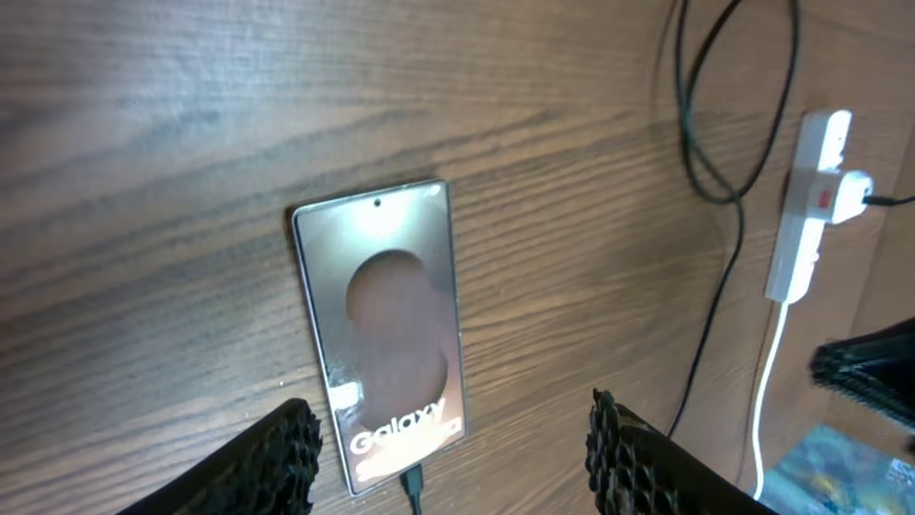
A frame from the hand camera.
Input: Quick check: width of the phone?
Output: 7.7 centimetres.
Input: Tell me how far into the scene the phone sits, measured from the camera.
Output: 21.5 centimetres.
